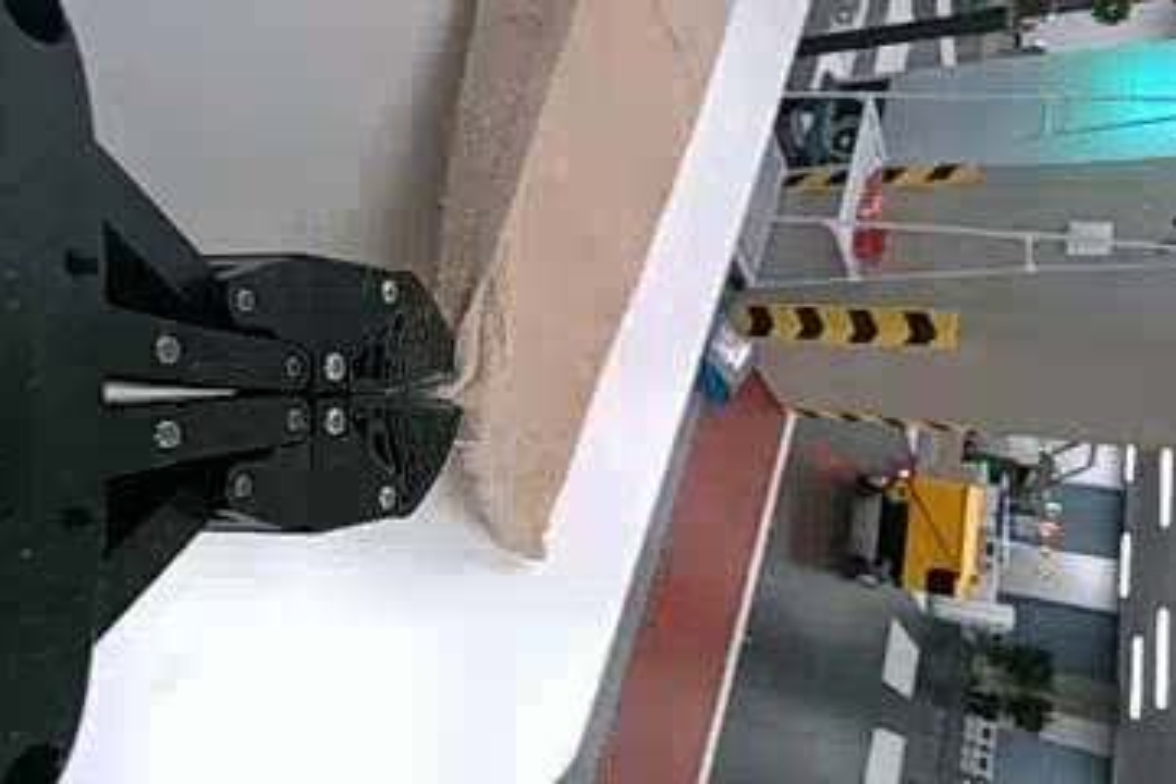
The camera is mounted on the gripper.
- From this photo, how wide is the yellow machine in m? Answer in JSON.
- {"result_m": 0.5}
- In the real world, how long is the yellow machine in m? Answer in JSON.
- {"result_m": 0.7}
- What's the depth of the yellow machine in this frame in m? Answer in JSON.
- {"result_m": 4.5}
